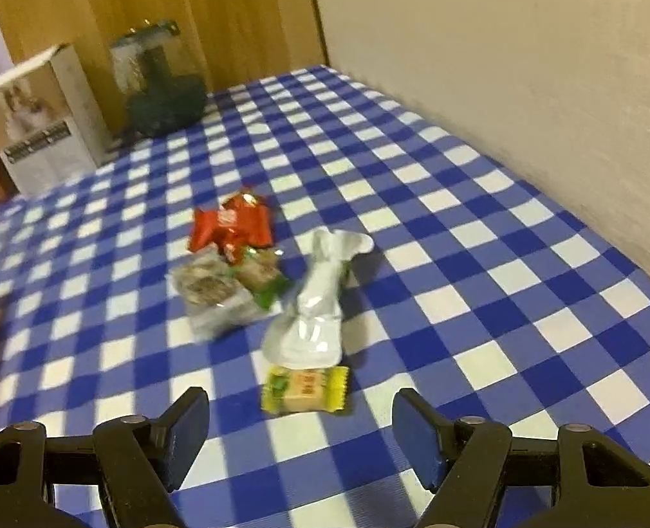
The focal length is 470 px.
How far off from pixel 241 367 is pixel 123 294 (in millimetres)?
150

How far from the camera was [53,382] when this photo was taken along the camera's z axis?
1.004 feet

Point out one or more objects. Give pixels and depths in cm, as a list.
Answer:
- small yellow-and-green wrapped candy (306, 389): 25.3 cm

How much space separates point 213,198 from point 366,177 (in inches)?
6.10

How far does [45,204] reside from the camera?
580mm

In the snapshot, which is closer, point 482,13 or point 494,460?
point 494,460

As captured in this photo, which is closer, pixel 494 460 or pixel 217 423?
pixel 494 460

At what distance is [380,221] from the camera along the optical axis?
15.21 inches

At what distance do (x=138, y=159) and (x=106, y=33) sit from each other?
242 mm

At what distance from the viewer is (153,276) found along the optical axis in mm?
388

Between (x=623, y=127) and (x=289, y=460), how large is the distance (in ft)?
0.95

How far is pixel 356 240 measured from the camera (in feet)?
1.10

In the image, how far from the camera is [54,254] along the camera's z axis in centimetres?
46.2

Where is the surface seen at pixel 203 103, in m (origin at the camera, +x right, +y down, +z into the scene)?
(-0.179, -0.241, 0.673)

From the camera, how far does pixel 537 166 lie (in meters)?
0.38

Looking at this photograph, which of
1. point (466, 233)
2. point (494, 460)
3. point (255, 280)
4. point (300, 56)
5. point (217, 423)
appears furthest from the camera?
point (300, 56)

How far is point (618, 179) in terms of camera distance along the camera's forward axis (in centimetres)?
28.6

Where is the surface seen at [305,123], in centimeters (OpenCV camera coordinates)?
(-2.4, -17.6, 58.8)
